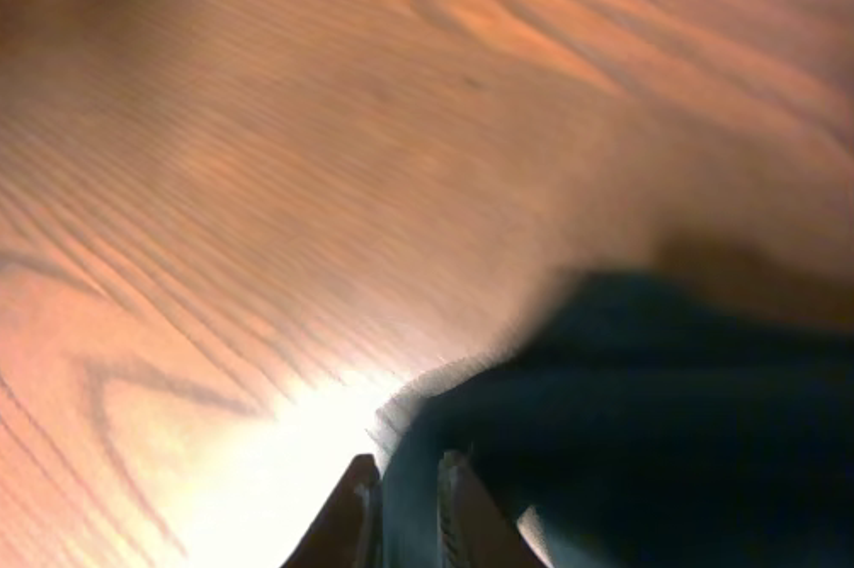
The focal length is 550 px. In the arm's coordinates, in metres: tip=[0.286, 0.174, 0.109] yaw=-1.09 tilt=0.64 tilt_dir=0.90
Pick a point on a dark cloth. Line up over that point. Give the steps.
Dark cloth: pixel (718, 446)
Where the gripper would land: (496, 433)
Gap right in the picture ≈ 0.075 m
Gap up in the picture ≈ -0.002 m
Picture right, in the arm's axes = (cos(yaw), sin(yaw)) = (cos(-1.09), sin(-1.09)) = (0.462, -0.887)
Picture up, in the arm's axes = (-sin(yaw), cos(yaw)) = (0.887, 0.462)
Move = gap right * picture right + gap up * picture up = 0.075 * (0.462, -0.887) + (-0.002) * (0.887, 0.462) = (0.033, -0.067) m
New position = tip + move = (0.286, 0.174) + (0.033, -0.067) = (0.319, 0.107) m
Length of the move = sqrt(0.033^2 + (-0.067)^2) = 0.075 m
Lined up to begin with (within 0.02 m)? 0.075 >= 0.02, so no
